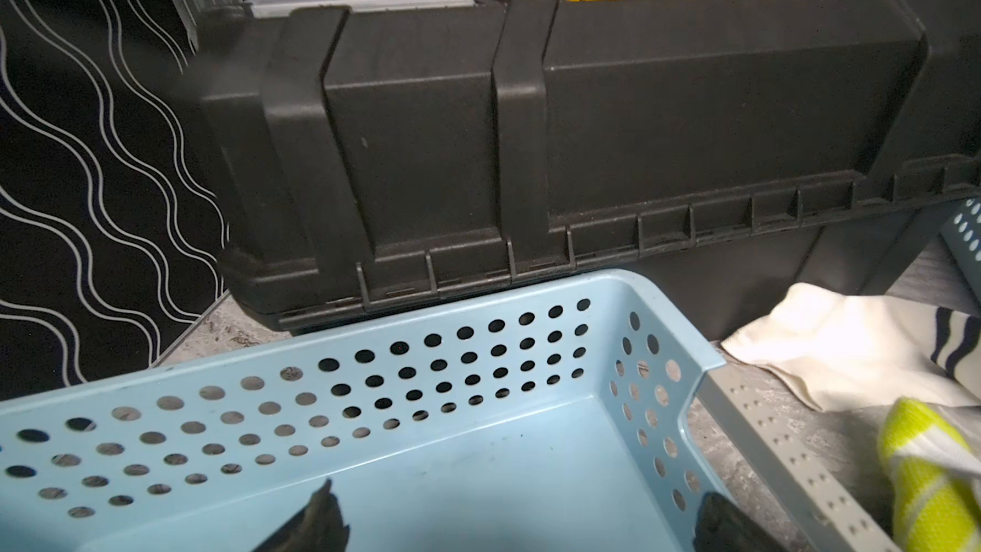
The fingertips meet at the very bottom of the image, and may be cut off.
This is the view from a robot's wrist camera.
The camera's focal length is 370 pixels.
Query: Teleop check: in the wrist view, should I jog up or down to line up with the black toolbox located at (629, 136), and how far?
Result: Up 7.8 cm.
Query: how far is the white sock located at (859, 347) in front of gripper along the direction its pointing
Result: 13.9 cm.
Query: how much distance between gripper fingers and the yellow-striped sock located at (939, 509)
Result: 17.7 cm.
Query: Check: the black toolbox located at (629, 136) lies to the left of the end effector? (Y/N)
Result: N.
Query: Would the black toolbox located at (629, 136) remain out ahead of the end effector after it moves 7 cm forward? (Y/N)
Result: Y.
Query: I need to center on the white sock located at (859, 347). Shift left or right?
Result: Right.
